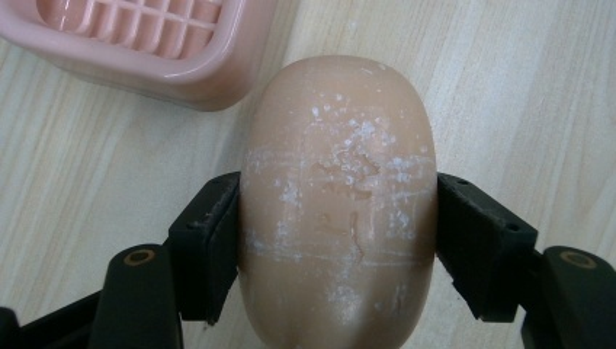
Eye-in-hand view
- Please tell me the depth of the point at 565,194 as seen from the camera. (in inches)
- About 5.1 inches.
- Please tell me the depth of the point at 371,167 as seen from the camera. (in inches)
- About 3.0 inches.
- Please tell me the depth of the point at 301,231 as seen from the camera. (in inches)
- About 2.9 inches.
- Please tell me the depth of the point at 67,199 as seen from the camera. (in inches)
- About 5.0 inches.
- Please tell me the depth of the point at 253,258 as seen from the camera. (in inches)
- About 3.1 inches.
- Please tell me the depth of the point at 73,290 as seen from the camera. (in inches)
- About 5.0 inches.
